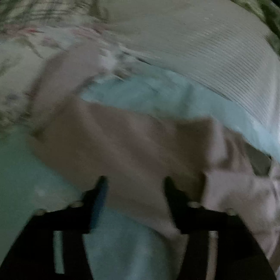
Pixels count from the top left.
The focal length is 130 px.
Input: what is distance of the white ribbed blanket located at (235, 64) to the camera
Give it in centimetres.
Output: 29.6 cm.
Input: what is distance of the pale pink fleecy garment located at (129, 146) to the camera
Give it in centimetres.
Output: 19.7 cm.
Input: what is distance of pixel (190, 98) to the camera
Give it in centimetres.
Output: 32.8 cm.
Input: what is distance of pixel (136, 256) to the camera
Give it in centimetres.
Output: 11.0 cm.
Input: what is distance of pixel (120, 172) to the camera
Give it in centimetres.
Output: 17.0 cm.
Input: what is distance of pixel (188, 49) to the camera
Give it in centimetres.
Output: 34.2 cm.
